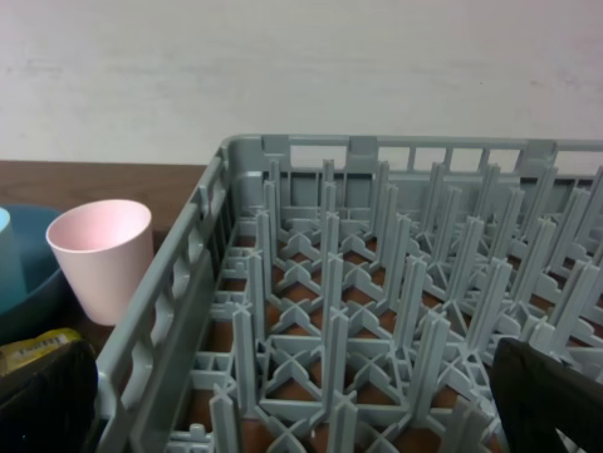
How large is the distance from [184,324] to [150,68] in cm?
42.3

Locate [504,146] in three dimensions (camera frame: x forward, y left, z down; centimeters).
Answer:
(42.6, -20.9, -8.2)

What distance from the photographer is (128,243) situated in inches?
11.23

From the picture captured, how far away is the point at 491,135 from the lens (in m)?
0.572

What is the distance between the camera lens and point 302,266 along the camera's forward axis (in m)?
0.378

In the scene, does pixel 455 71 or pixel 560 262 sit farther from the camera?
pixel 455 71

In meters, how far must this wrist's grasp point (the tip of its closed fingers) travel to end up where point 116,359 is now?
0.120

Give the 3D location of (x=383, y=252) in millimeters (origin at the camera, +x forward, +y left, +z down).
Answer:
(396, -79, 25)

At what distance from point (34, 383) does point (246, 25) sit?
531 millimetres

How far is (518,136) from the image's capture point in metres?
0.571

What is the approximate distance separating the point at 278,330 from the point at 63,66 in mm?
502

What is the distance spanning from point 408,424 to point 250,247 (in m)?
0.231

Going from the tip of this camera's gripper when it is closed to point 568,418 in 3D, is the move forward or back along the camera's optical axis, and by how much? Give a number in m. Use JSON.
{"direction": "back", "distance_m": 0.024}

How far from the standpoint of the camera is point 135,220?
32.8 centimetres

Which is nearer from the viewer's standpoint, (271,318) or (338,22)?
(271,318)

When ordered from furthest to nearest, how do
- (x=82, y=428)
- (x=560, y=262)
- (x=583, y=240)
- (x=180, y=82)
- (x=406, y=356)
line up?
(x=180, y=82) > (x=583, y=240) > (x=560, y=262) > (x=406, y=356) > (x=82, y=428)

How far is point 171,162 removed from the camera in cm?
62.2

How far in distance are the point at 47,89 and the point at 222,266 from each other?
43.1 centimetres

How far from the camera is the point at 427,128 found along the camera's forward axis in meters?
0.573

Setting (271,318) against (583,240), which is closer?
(271,318)

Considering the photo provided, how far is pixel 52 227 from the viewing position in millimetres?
296

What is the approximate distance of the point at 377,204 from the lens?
43.7 cm

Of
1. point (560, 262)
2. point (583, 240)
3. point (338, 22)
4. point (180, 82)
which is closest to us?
point (560, 262)

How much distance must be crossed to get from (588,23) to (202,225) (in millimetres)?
518

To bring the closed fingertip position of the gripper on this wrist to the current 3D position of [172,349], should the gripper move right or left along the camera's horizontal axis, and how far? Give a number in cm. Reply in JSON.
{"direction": "left", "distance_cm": 7.4}

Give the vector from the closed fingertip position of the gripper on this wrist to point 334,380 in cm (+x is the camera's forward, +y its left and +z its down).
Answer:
(15.3, -2.4, 5.9)

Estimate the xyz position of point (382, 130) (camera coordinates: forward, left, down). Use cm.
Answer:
(57.8, -11.4, -13.5)
